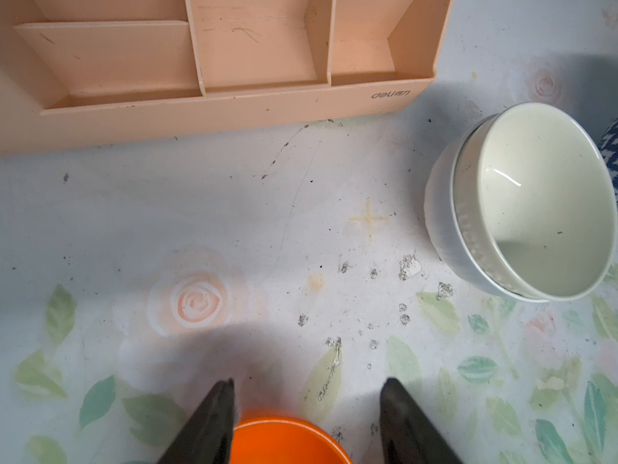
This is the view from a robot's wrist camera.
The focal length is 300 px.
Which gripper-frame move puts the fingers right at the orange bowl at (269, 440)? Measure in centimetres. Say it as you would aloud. left two centimetres / down nine centimetres / forward three centimetres
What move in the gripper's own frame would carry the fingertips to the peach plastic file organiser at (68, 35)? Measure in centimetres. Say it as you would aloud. left twelve centimetres / up nine centimetres / forward ten centimetres
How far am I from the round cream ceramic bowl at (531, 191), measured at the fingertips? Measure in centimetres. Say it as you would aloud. twenty-two centimetres
